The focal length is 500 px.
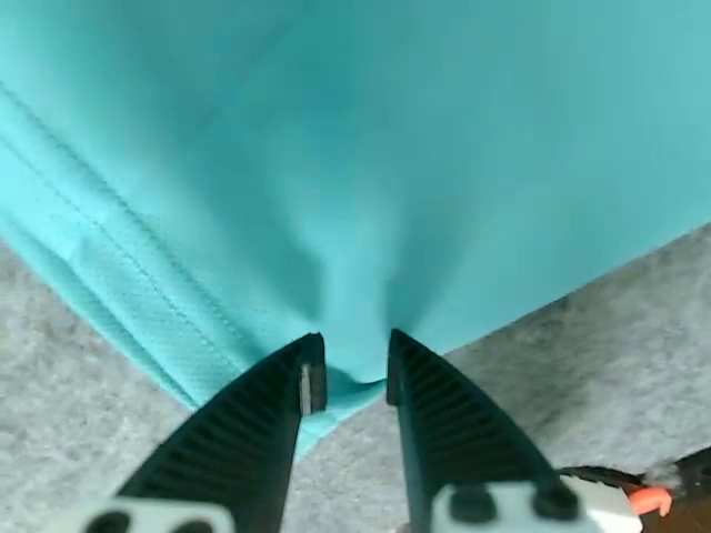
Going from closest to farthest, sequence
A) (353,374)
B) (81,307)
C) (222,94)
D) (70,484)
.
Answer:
(222,94) → (81,307) → (353,374) → (70,484)

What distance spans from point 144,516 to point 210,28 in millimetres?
87

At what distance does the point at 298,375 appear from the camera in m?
0.114

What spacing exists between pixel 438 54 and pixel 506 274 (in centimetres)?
6.5

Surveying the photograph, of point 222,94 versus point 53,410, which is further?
point 53,410

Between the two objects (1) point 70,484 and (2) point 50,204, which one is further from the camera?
(1) point 70,484

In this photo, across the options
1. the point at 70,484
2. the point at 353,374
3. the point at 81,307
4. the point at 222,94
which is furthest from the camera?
the point at 70,484

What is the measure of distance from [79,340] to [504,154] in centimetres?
12.4

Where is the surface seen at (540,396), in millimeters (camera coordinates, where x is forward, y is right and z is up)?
(180, 67, -46)

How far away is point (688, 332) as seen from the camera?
169 mm

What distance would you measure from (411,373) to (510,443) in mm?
28

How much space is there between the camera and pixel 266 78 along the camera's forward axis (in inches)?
4.13

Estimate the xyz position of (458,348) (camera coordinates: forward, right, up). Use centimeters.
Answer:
(15.8, 3.3, -2.5)

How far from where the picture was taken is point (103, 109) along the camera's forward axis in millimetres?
104

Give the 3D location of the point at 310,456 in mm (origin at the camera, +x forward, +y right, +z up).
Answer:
(181, -15, -68)

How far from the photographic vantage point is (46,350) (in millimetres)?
141

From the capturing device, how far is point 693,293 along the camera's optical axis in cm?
15.8

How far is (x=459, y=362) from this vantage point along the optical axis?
0.165 meters

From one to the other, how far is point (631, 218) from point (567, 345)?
0.049m

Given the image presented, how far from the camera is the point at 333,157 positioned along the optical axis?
117mm

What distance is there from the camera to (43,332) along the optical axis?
13.7 centimetres

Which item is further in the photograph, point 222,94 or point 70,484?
point 70,484

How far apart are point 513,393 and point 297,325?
0.085 metres
